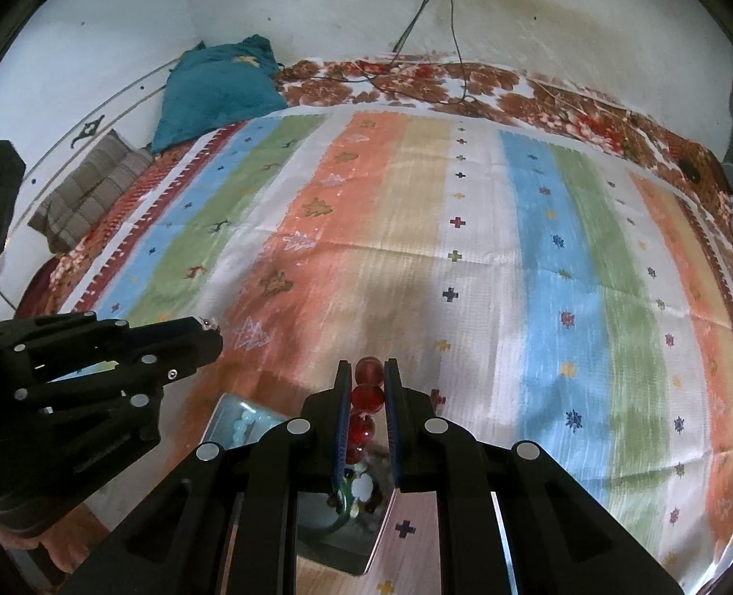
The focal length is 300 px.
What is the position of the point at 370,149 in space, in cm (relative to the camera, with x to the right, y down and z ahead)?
(0.6, -25.9, 47.1)

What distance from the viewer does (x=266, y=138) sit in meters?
0.551

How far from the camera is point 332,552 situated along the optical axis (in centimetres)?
16.9

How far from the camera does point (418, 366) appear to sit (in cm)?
25.9

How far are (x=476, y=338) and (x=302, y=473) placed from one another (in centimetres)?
23.9

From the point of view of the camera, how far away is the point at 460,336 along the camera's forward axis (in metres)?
0.271

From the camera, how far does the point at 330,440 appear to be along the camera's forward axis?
0.233 ft

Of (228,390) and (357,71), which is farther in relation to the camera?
(357,71)

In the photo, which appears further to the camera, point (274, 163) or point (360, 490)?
point (274, 163)

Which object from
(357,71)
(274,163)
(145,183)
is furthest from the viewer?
(357,71)

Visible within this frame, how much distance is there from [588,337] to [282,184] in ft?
1.548

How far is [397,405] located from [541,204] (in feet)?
1.360

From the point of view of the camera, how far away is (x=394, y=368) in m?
0.113

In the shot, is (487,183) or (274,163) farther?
(274,163)

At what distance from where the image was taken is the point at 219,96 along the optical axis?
0.572 metres

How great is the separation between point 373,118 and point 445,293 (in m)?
0.451

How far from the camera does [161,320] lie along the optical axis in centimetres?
30.9

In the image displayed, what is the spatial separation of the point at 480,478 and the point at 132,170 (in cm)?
88.5

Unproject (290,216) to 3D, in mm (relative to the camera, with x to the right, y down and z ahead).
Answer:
(-105, -112, 387)

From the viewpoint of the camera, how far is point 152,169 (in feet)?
1.823

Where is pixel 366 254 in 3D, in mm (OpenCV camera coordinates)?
(0, -50, 340)

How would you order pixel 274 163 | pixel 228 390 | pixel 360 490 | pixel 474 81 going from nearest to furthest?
1. pixel 360 490
2. pixel 228 390
3. pixel 274 163
4. pixel 474 81

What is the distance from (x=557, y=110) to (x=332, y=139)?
60.1cm
